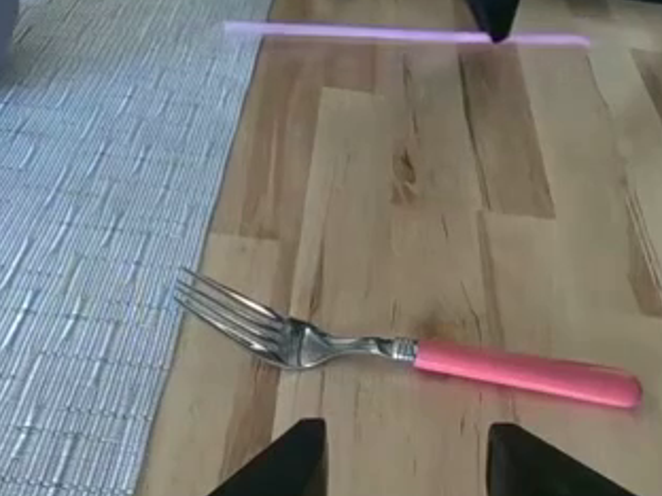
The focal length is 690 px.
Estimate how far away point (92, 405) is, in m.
0.258
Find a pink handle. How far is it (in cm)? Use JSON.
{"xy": [580, 382], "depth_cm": 28.3}
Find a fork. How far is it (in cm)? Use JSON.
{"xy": [279, 335], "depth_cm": 28.9}
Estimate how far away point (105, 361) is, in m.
0.272
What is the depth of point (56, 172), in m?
0.343
